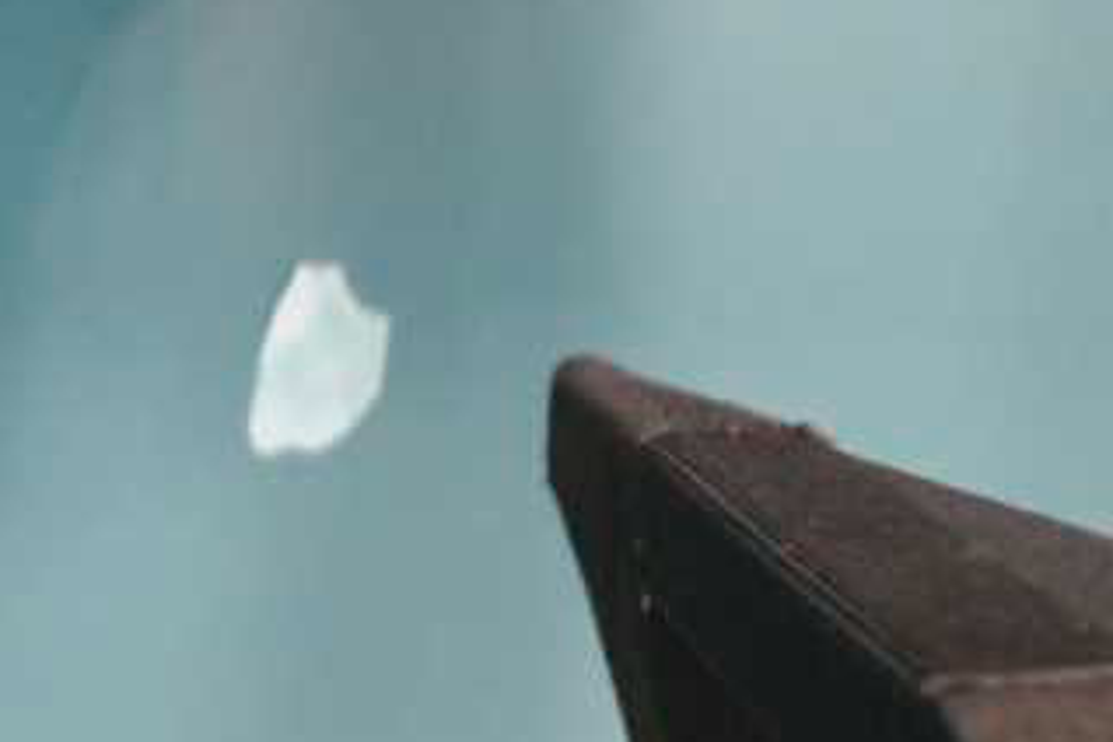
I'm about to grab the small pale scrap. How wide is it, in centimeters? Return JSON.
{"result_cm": 1.2}
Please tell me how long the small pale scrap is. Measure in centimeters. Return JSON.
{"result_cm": 1.8}
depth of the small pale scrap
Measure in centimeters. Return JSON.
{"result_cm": 20.8}
